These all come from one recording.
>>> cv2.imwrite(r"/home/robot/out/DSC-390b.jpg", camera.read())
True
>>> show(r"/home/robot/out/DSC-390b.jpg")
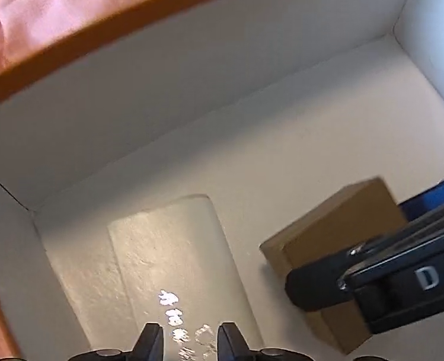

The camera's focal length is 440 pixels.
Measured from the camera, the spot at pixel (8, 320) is 0.125 metres away.
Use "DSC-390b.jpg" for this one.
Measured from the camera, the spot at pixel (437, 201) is 0.195 metres away.
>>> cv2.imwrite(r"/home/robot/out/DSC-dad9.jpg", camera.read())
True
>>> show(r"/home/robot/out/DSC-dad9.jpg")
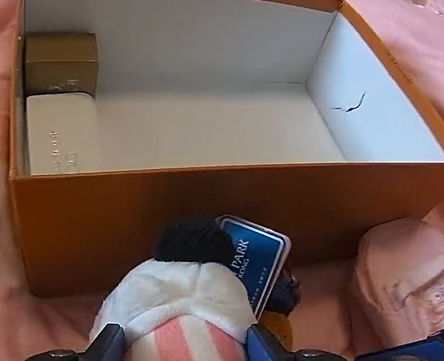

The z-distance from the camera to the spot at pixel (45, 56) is 0.317 metres.
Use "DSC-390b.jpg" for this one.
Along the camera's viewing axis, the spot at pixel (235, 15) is 0.212 metres out.
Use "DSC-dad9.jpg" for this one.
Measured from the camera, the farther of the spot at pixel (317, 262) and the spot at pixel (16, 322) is the spot at pixel (317, 262).
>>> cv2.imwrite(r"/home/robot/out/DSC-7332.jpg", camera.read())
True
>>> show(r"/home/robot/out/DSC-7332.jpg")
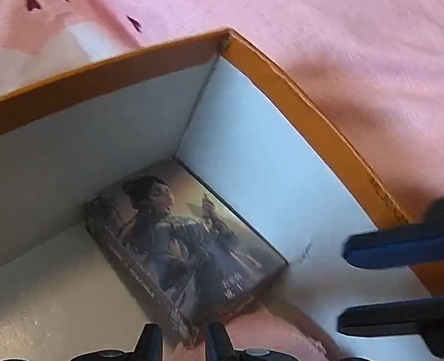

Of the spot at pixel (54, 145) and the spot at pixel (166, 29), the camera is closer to the spot at pixel (54, 145).
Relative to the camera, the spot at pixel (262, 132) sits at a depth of 0.194 metres.
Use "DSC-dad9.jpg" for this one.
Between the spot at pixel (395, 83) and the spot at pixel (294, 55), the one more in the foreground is the spot at pixel (395, 83).
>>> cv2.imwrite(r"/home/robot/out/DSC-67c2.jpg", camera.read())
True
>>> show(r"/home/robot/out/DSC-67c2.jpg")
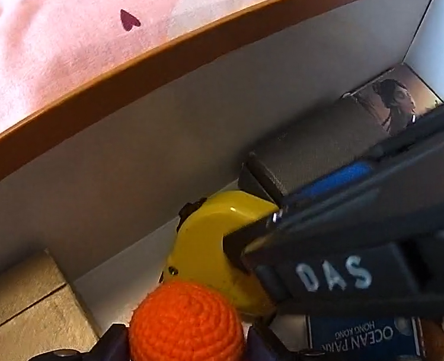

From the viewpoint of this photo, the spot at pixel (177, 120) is 0.158 metres away.
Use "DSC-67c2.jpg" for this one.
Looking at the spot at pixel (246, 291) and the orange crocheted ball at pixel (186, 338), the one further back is the spot at pixel (246, 291).
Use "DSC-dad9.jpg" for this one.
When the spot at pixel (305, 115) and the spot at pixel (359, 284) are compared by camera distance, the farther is the spot at pixel (305, 115).
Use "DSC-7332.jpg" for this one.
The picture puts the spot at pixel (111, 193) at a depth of 0.219 metres.
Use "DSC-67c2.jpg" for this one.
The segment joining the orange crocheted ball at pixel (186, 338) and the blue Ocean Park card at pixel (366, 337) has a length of 0.067 metres.
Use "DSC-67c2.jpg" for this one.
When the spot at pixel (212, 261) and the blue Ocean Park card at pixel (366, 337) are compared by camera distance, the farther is the spot at pixel (212, 261).
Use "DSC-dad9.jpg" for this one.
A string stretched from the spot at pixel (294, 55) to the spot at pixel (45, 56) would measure 0.250 metres.
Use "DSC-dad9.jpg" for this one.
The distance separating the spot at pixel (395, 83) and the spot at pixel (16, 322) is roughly 0.338 metres.
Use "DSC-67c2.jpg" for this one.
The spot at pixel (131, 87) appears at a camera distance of 0.128 metres.
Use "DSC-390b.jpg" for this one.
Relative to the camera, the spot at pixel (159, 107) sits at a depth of 0.245 metres.
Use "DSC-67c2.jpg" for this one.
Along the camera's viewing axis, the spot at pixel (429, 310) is 0.070 metres out.
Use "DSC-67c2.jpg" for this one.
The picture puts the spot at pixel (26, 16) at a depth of 0.239 metres.
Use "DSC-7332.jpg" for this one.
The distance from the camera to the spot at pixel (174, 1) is 0.255 metres.
